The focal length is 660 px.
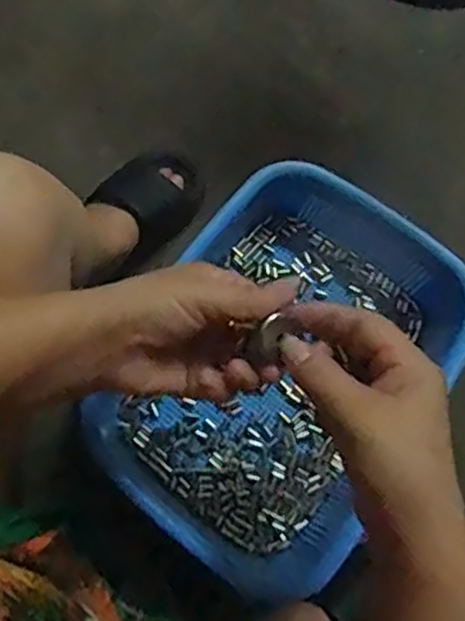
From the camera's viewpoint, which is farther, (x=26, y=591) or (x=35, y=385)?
(x=26, y=591)

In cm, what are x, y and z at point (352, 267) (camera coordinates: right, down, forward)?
(10.1, -4.3, 60.0)

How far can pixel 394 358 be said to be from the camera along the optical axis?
0.37 meters

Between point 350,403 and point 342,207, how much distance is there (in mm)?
275

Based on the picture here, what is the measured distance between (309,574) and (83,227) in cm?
29.8

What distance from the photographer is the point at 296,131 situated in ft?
3.23

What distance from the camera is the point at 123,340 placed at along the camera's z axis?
369mm

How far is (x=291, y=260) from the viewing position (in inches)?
23.42

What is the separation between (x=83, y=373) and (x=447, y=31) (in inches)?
33.84

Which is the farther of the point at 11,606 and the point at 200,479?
the point at 200,479

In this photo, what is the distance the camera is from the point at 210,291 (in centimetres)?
37.7

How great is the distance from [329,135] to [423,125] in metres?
0.13

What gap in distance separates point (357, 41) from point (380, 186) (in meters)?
0.22

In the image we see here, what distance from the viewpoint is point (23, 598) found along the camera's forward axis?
1.361 ft

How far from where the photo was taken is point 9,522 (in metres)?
0.46

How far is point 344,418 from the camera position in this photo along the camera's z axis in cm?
37.0

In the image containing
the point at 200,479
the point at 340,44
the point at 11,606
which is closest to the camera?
the point at 11,606

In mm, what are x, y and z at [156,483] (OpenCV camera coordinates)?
(-63, 130, 545)

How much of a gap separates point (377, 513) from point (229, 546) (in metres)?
0.21

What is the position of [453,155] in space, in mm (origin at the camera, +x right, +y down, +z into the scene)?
(311, -231, 973)

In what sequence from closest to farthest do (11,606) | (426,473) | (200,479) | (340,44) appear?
(426,473) < (11,606) < (200,479) < (340,44)

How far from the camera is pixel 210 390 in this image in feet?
1.27
